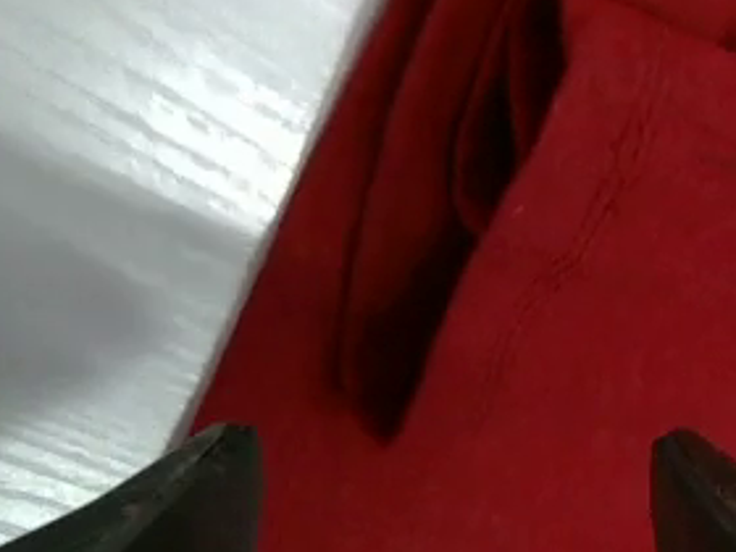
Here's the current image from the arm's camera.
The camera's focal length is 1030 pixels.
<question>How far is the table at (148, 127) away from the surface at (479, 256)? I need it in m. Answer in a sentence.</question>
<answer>I get 0.058 metres.</answer>
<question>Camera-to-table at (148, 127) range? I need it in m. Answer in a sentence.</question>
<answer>I'd say 0.158 metres.</answer>
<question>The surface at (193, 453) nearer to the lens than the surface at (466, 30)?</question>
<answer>Yep.</answer>
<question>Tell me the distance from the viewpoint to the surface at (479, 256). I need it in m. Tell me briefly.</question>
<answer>Roughly 0.177 metres.</answer>
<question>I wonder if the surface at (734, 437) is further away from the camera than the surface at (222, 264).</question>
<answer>Yep.</answer>
